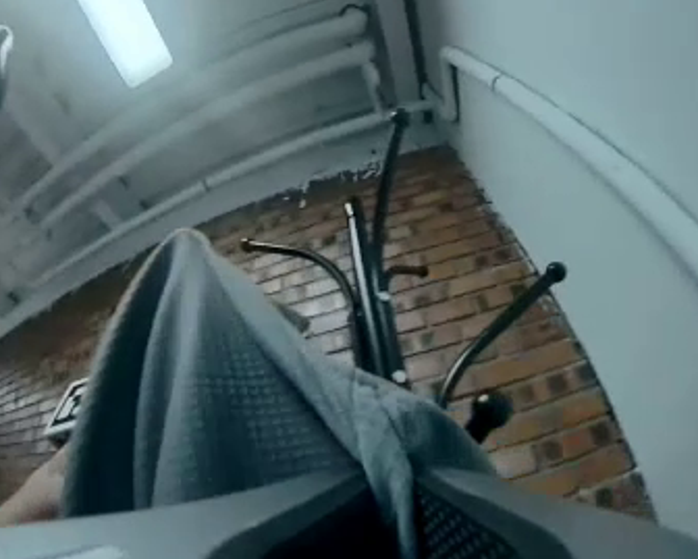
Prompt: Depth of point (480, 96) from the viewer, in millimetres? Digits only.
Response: 766

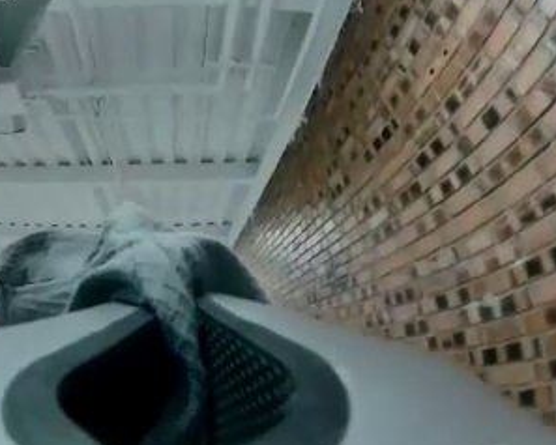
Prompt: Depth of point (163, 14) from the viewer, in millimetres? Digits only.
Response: 1251

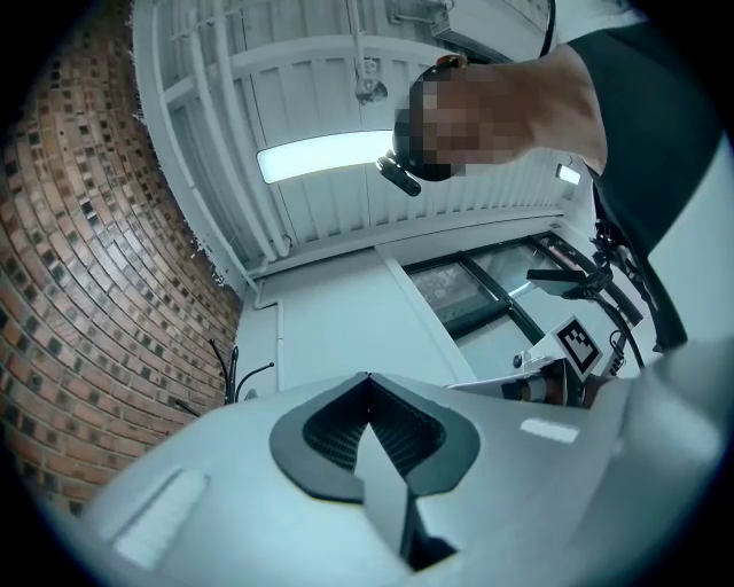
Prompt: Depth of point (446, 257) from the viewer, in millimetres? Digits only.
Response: 2110

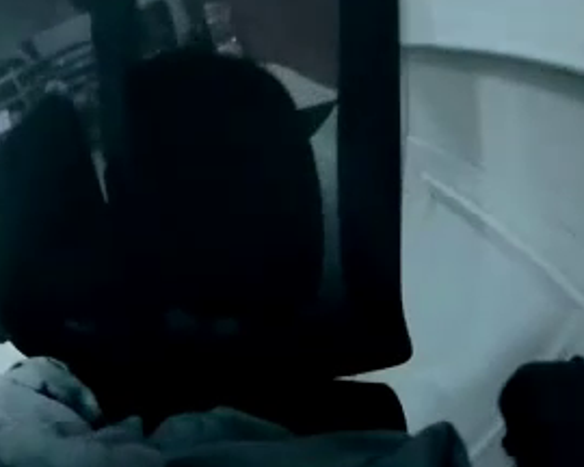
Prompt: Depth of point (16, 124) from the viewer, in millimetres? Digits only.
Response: 229

